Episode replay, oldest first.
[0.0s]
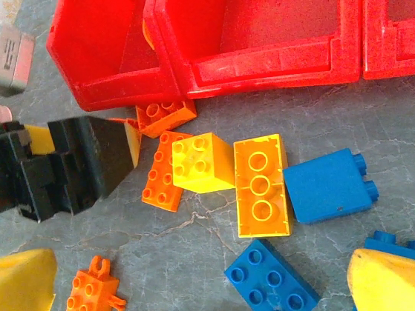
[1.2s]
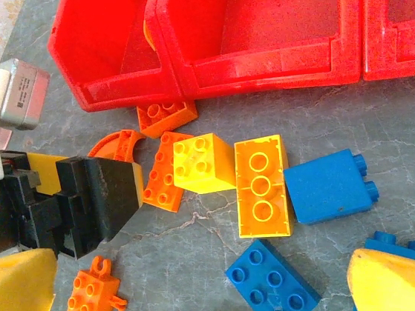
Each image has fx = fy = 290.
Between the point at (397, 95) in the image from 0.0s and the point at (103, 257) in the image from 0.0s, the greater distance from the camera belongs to the point at (103, 257) in the image from 0.0s.
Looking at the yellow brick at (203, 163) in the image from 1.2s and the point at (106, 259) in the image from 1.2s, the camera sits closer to the yellow brick at (203, 163) in the image from 1.2s.
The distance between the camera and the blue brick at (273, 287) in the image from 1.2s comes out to 166 mm.
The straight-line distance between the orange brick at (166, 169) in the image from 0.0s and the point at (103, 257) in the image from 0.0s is 102 mm.
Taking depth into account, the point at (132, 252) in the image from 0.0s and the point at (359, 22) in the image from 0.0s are 229 mm apart.
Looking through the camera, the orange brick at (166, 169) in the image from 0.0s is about 239 mm away.
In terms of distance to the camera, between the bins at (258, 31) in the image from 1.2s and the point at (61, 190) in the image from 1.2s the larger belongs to the bins at (258, 31) in the image from 1.2s.
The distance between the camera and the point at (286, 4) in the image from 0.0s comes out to 236 mm.
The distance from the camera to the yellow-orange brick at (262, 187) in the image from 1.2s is 191 mm.
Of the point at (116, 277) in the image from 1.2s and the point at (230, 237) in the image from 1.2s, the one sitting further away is the point at (116, 277) in the image from 1.2s.
